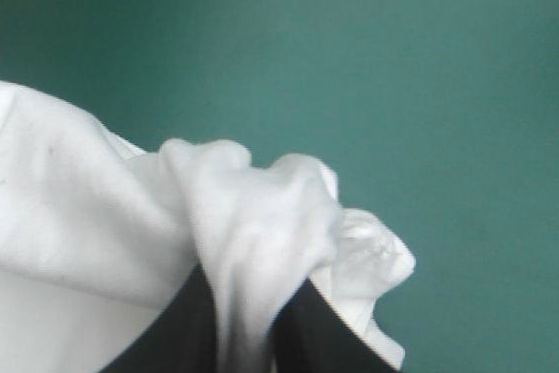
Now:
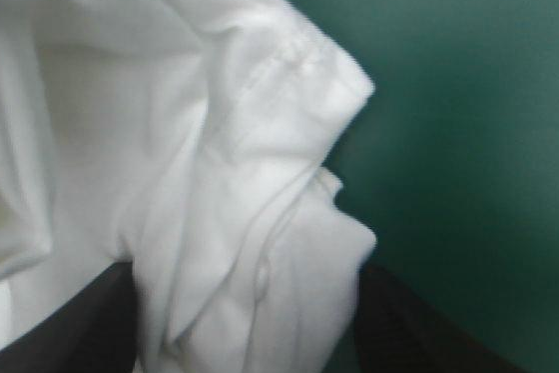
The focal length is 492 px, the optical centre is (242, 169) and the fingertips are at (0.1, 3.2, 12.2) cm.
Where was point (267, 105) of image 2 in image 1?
[353, 272]
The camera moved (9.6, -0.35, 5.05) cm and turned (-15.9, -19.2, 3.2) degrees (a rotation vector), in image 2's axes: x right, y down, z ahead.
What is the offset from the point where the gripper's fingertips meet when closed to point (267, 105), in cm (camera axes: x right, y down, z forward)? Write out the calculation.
Same point in image 1: (353, 272)
Lens distortion: small
Corrected for the turn = (353, 272) rotated by (15.9, 19.2, -3.2) degrees = (548, 125)
Shift in x = 548 - 267 = 281 px
Pixels from centre = 548 - 242 = 306 px
Depth = (focal length × move right - pixels from centre × move ahead) / shift = (492 × 9.6 - 306 × 5.05) / 281 = (4723.2 - 1545.3) / 281 = 3177.9 / 281 = 11.3 cm
Right of the camera = (x - centre x) × depth / focal length = (267 - 242) × 11.3 / 492 = 0.6 cm
Down from the camera = (y - centre y) × depth / focal length = (105 - 169) × 11.3 / 492 = -1.5 cm
From the fingertips = (right, down, depth) - fingertips = (0.6, -1.5, 11.3) - (0.1, 3.2, 12.2) = (0.5, -4.7, -0.9) cm
Between the fingers? no
